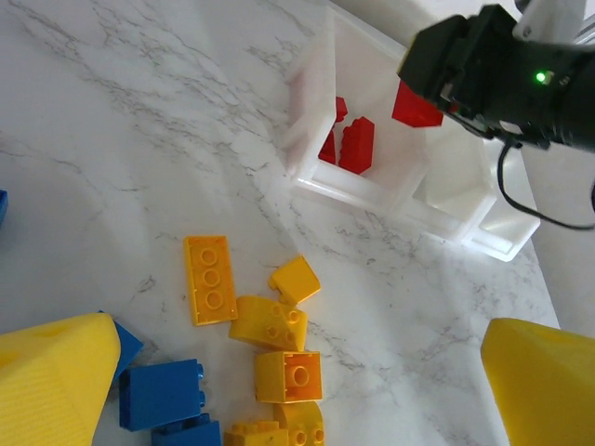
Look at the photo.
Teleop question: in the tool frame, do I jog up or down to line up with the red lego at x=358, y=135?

down

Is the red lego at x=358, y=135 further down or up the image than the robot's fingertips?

up

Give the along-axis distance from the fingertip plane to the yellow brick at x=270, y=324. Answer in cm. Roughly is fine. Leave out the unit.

13

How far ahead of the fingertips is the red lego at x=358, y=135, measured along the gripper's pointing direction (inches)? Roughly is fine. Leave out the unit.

13

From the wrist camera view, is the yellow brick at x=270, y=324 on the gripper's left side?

yes

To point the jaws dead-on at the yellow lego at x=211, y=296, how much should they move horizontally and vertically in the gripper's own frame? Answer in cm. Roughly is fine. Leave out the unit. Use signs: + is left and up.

6, -10

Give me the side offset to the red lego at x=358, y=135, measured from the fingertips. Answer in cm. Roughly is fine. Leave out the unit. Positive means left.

-6

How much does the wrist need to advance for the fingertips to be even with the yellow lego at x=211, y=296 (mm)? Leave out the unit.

131

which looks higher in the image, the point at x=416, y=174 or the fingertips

the point at x=416, y=174

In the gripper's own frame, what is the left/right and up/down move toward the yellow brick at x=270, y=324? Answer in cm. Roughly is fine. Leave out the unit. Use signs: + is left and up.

2, -13

